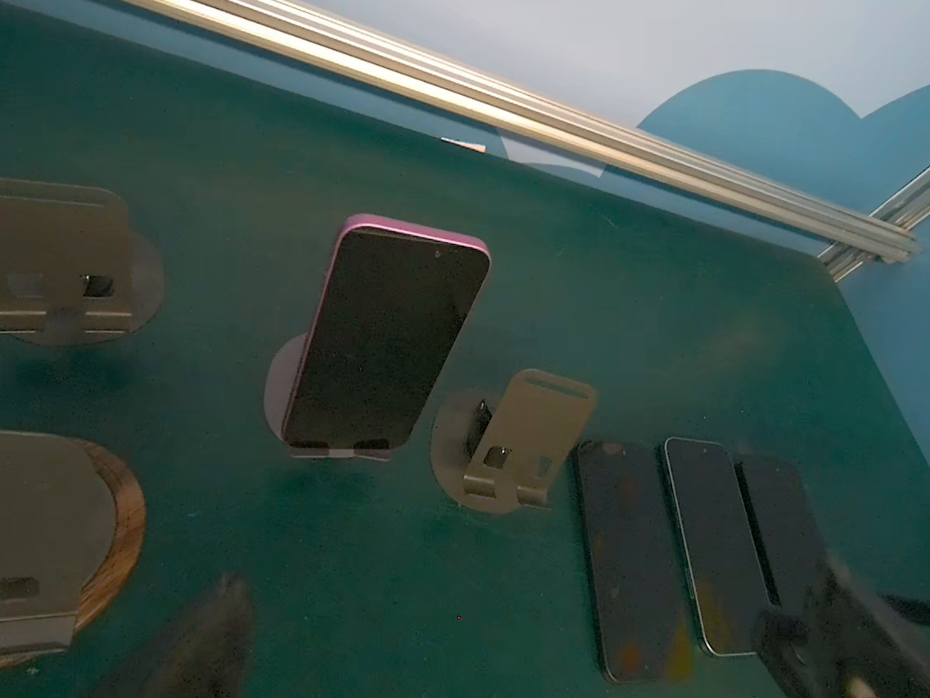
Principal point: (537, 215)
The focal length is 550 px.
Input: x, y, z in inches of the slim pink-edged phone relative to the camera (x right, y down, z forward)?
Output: (-2.2, 0.0, 9.6)
